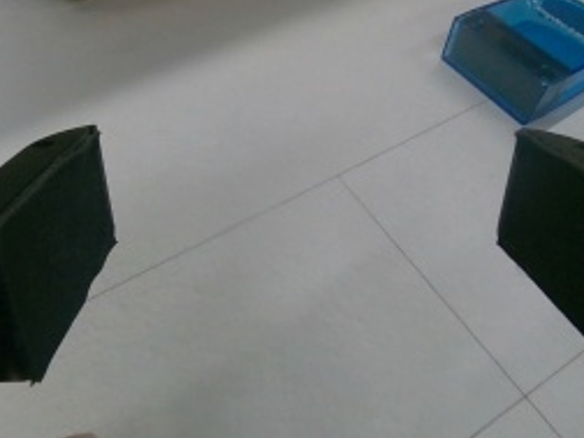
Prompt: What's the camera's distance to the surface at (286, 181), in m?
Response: It's 0.19 meters away.

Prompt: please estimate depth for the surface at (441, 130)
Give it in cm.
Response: The surface at (441, 130) sits about 20 centimeters away.

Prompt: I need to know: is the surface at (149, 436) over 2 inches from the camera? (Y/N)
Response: Y

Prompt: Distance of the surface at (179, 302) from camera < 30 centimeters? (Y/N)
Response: Y

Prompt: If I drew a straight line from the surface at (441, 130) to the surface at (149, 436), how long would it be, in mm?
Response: Around 150 millimeters, point to point.

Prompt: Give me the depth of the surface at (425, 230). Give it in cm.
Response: 18 centimeters.

